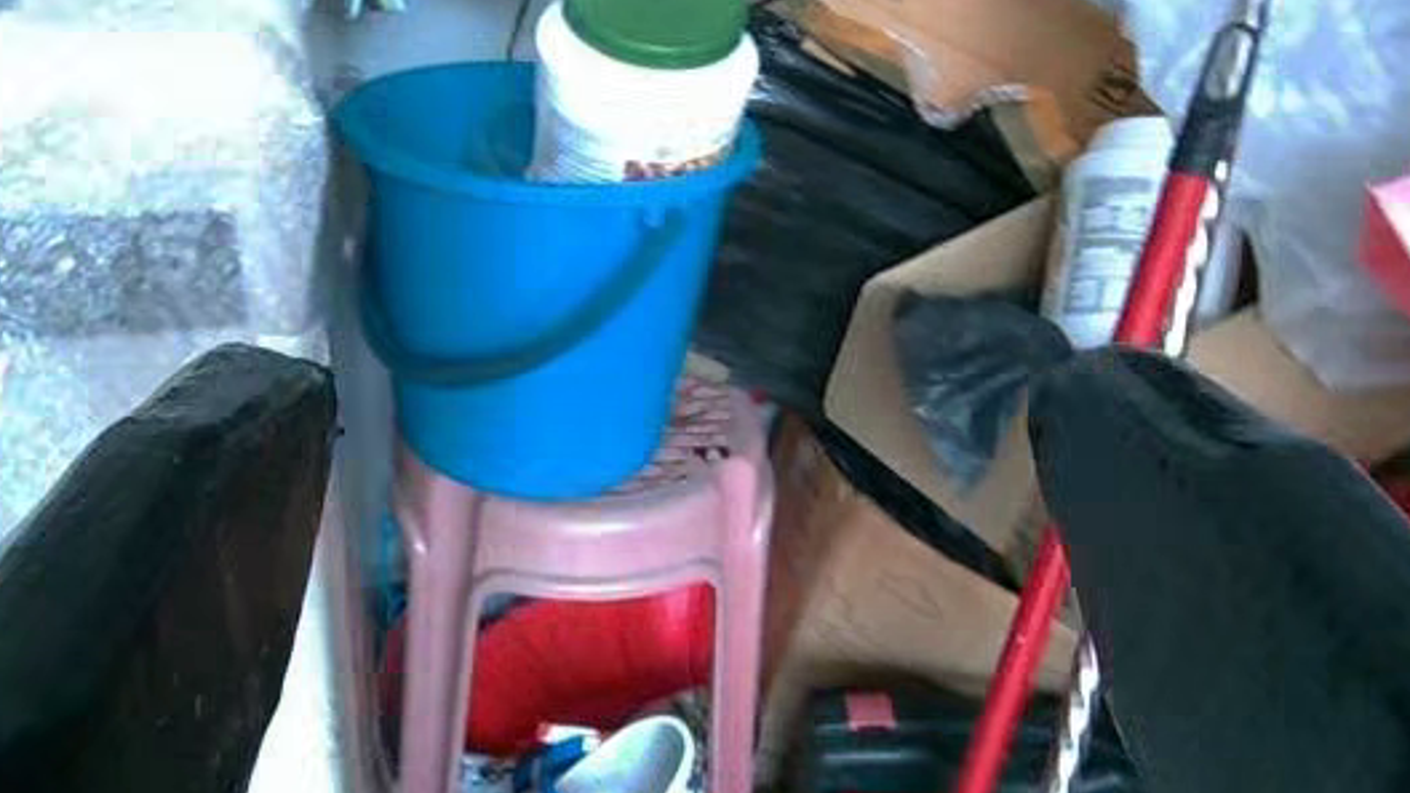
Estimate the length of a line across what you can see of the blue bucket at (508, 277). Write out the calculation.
Physical size ~ 21.8 cm
Endpoints: (368, 238), (689, 329)
Apparent size = sqrt((689 - 368)**2 + (329 - 238)**2) = 334 px
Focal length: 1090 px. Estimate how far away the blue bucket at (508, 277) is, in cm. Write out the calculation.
Distance = focal length * physical size / apparent size = 1090 * 21.8 / 334 = 71.1 cm
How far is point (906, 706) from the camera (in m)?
0.861
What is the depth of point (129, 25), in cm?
38.6
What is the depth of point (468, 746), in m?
0.898
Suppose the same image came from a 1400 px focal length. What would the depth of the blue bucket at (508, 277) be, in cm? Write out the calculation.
Distance = focal length * physical size / apparent size = 1400 * 21.8 / 334 = 91.4 cm
